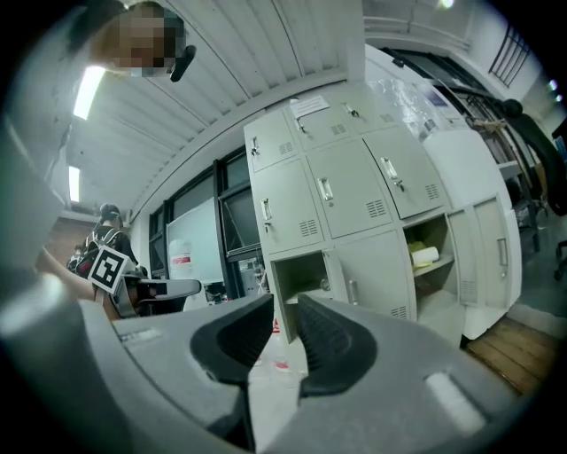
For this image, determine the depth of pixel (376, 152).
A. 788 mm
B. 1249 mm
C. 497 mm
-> C. 497 mm
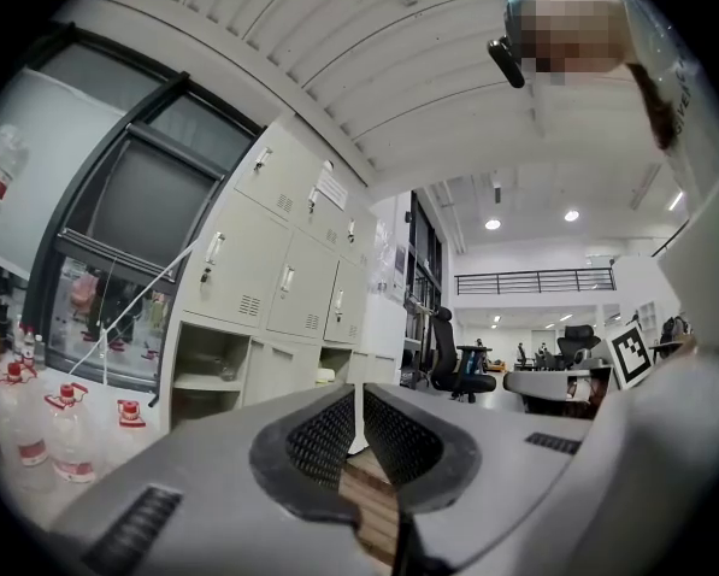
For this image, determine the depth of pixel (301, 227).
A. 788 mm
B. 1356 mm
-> A. 788 mm
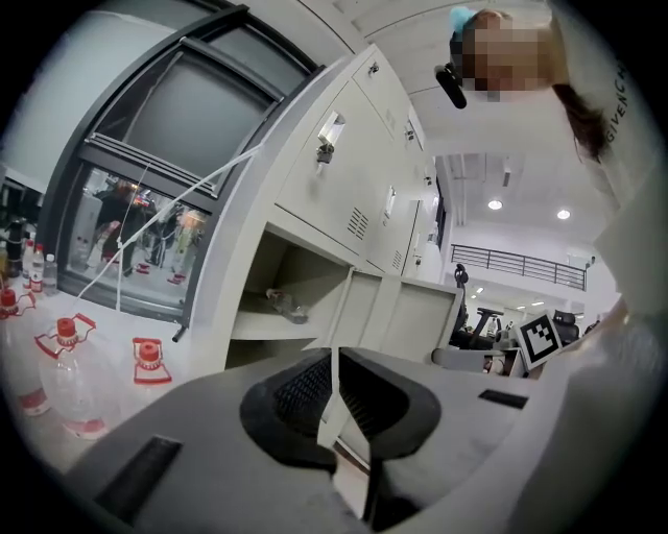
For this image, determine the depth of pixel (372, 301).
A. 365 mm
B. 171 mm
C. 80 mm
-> A. 365 mm
